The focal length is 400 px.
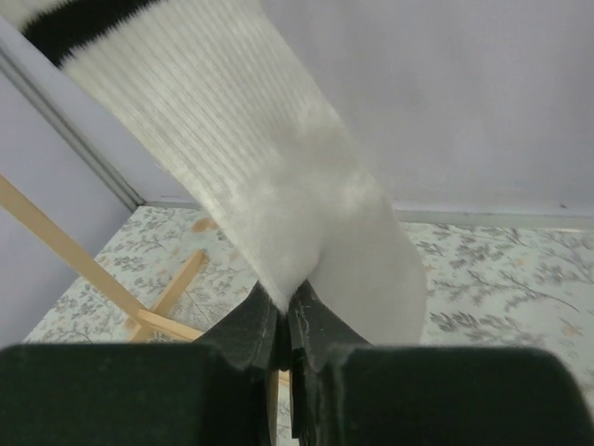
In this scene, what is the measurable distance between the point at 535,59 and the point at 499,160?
0.120 m

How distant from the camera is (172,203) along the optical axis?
0.845 metres

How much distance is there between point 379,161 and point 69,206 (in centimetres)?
65.0

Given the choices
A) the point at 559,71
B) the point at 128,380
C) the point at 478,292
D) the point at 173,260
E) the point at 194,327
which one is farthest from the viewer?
the point at 173,260

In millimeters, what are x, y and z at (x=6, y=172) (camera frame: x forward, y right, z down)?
(720, -536, -93)

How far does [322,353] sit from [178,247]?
2.239ft

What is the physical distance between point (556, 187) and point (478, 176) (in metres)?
0.081

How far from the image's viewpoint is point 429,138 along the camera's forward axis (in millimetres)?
473

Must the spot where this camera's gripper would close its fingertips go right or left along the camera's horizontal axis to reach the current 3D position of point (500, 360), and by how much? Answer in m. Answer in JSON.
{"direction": "right", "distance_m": 0.022}

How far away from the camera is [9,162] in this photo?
724 millimetres

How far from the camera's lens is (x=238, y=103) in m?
0.104

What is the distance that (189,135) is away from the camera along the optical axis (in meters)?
0.097

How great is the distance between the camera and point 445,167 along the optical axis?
19.50 inches

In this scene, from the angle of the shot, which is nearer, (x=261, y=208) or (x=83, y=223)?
(x=261, y=208)

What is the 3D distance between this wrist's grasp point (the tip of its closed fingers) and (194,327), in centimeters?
45.8

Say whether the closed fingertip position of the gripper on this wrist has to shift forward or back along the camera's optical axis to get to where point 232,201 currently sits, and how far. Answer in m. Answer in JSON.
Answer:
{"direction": "back", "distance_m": 0.047}

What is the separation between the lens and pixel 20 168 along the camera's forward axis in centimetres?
74.0

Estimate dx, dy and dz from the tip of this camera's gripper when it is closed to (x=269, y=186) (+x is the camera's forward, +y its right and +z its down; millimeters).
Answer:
(-39, -3, -30)

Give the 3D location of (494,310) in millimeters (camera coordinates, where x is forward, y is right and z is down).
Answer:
(412, 201, 90)

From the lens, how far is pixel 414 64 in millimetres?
413

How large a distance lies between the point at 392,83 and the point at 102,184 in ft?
2.263

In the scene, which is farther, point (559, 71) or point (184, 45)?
point (559, 71)

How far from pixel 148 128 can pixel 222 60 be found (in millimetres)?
26

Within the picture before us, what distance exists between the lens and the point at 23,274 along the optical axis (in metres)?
0.754

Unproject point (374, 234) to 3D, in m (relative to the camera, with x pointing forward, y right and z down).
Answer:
(0.142, 0.027, 0.004)

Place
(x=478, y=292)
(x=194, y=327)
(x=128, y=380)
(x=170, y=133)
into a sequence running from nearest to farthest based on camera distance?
(x=128, y=380) → (x=170, y=133) → (x=478, y=292) → (x=194, y=327)

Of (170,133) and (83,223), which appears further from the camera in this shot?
(83,223)
